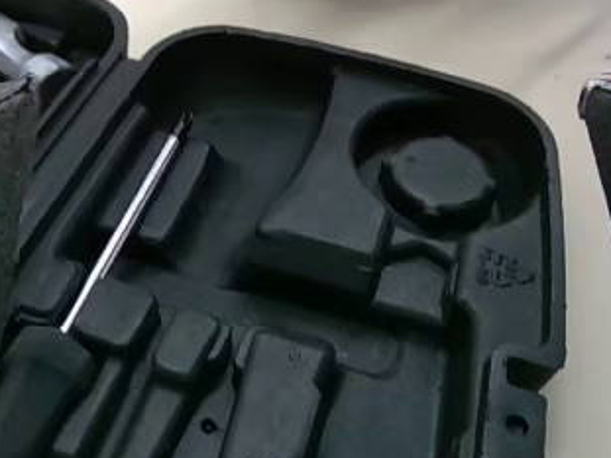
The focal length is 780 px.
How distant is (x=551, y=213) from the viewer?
9.28 inches

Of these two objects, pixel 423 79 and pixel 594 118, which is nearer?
pixel 594 118

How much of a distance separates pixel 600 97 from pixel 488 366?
4.44 inches

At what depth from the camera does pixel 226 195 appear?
0.856 feet

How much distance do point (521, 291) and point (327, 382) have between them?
0.202 ft

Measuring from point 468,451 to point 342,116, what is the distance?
0.12 metres

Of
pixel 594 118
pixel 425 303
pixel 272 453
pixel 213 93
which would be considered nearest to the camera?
pixel 594 118

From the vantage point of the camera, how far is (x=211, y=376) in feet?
0.67

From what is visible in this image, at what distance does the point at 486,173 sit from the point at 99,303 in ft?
0.44

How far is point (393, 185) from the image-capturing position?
25.6 centimetres

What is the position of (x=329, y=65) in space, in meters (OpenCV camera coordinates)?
(0.008, -0.060, 0.279)

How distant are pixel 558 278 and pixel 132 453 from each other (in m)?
0.12

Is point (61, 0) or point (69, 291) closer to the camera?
point (69, 291)

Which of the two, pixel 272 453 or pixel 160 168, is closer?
pixel 272 453

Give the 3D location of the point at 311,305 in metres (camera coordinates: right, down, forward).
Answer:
(0.001, 0.022, 0.231)

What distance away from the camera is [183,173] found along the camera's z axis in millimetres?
256

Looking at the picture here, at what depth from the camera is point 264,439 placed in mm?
186

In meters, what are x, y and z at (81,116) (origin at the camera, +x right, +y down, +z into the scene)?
(-0.074, -0.037, 0.247)

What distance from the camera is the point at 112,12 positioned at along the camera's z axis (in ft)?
0.94

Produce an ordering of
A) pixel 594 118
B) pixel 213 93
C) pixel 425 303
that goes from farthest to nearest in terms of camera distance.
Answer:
1. pixel 213 93
2. pixel 425 303
3. pixel 594 118

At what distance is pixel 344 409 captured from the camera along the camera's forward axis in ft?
0.68

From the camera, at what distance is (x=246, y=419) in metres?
0.19

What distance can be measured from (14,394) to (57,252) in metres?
0.04
